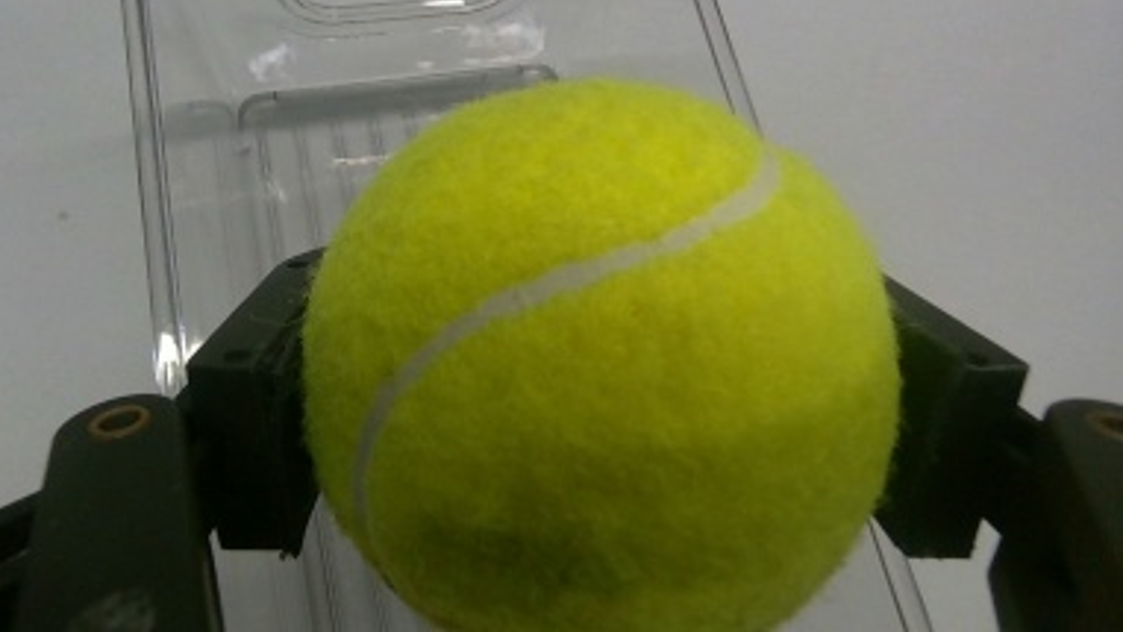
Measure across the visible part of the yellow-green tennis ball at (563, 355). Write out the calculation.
Physical size ≈ 6.2 cm
Opposite edges: (307, 355), (895, 355)
Apparent size = 895 − 307 = 588 px
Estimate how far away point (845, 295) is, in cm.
6.3
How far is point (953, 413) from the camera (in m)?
0.07
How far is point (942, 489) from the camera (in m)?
0.07
